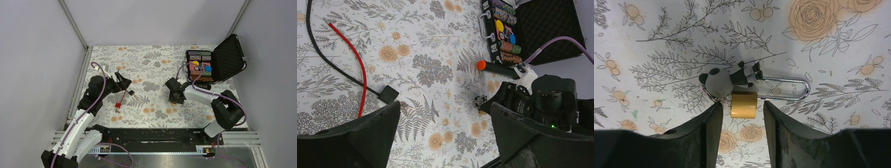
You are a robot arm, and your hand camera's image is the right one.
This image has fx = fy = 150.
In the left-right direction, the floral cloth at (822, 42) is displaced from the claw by 2.8 inches to the right.
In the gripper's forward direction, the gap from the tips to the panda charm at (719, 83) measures 0.3 inches.
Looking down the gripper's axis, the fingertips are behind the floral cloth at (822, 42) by 1.4 inches.
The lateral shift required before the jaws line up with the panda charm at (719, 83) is 0.8 inches to the left.
